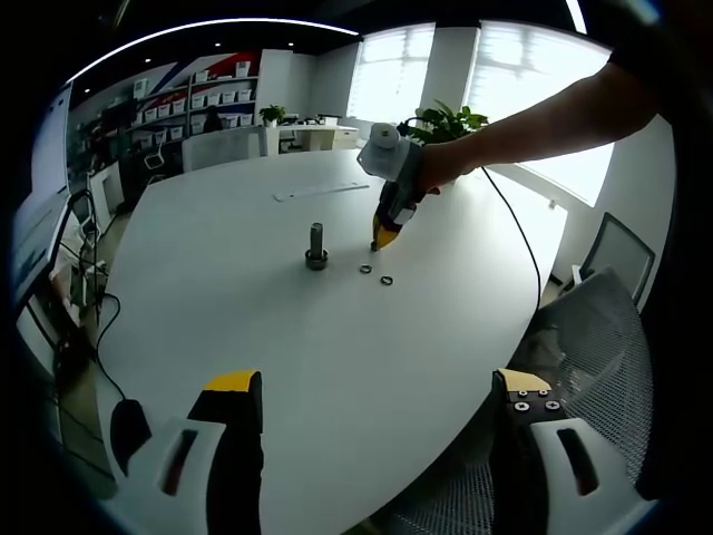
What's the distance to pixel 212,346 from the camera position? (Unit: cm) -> 21.9 centimetres
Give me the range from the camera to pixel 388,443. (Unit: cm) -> 17.5 centimetres
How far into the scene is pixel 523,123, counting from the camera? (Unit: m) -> 0.227 metres
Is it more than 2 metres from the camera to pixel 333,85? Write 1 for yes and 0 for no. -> 1
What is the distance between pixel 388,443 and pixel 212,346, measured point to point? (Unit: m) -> 0.215 metres
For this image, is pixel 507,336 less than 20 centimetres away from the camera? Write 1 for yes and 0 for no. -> 0
